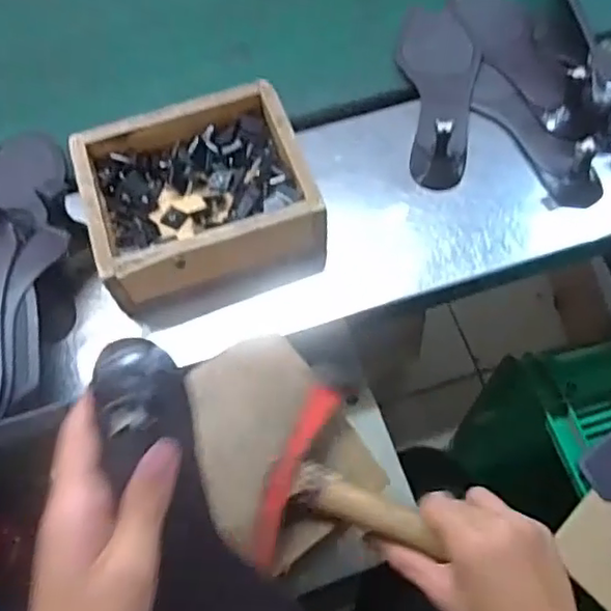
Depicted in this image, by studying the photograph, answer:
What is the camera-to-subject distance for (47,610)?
0.291 m

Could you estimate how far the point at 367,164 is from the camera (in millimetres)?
603

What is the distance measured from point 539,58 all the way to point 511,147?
0.375 ft

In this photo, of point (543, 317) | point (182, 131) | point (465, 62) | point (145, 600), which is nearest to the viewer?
point (145, 600)

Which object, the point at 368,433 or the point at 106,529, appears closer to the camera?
the point at 106,529

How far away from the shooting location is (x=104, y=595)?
11.31 inches

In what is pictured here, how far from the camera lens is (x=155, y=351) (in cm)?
33.7

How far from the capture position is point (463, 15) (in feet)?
2.216

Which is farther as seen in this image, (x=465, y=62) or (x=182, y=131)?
(x=465, y=62)

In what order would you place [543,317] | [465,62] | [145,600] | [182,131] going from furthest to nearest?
[543,317]
[465,62]
[182,131]
[145,600]

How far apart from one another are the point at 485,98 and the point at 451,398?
0.830m

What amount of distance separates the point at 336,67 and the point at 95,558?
1.754 feet

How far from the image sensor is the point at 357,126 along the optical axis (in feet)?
2.012

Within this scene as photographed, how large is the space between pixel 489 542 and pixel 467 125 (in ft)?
1.241

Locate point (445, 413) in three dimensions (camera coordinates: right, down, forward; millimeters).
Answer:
(291, 224, 1333)

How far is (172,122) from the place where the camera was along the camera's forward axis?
1.820 feet

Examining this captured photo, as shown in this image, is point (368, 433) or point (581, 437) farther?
point (581, 437)

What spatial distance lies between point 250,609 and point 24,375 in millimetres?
274

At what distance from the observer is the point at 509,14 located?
2.195 feet

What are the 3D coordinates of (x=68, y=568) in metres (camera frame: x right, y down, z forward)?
(-0.106, 0.118, 0.289)

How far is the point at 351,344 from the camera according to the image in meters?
0.608

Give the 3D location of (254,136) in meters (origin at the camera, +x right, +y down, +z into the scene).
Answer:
(-0.044, -0.148, 0.564)

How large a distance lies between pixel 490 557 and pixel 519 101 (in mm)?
417
